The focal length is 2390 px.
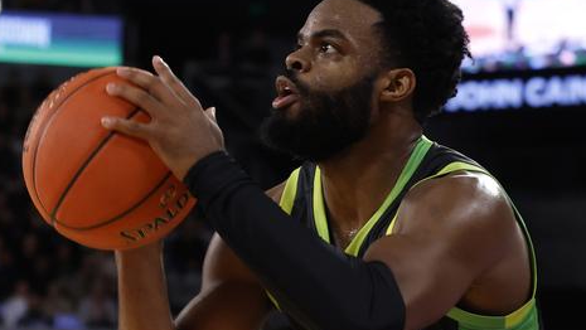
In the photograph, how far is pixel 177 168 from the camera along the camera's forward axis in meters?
4.47

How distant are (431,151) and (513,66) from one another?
15267 mm

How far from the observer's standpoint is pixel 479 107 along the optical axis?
20.8 meters

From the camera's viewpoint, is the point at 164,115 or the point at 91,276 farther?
the point at 91,276

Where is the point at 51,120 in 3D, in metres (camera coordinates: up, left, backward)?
(0.09, 0.49, -4.83)

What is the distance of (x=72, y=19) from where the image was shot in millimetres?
28226

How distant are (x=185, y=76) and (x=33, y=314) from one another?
5515 millimetres

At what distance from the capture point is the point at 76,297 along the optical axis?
1977 centimetres

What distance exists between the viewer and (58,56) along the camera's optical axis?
2856 cm

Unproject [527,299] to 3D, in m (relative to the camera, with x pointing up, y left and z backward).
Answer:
(-0.29, -0.51, -5.22)

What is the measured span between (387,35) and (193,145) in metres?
0.88

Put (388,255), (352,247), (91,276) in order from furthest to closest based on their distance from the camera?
(91,276) > (352,247) > (388,255)

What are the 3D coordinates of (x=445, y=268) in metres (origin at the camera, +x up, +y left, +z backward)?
(-0.20, -0.29, -4.54)

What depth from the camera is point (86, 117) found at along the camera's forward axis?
186 inches

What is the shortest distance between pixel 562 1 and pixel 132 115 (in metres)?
16.0

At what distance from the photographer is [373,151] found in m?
5.38

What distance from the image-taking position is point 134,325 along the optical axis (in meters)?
5.50

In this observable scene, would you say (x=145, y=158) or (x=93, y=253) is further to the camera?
(x=93, y=253)

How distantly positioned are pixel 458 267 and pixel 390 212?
0.64 metres

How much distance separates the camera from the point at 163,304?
5531mm

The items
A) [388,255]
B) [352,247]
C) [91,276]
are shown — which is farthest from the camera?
[91,276]

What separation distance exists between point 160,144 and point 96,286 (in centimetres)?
1502
